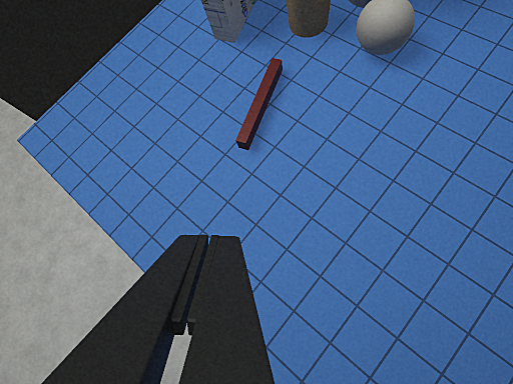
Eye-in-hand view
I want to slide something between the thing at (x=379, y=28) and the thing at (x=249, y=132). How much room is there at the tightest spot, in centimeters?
approx. 8 centimetres
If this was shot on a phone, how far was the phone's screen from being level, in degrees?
approx. 21°
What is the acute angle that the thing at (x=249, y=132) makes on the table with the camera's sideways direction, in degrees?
approx. 69°
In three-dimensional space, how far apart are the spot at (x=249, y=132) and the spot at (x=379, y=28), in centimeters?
approx. 16 centimetres
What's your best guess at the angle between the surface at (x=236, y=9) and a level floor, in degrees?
approx. 90°
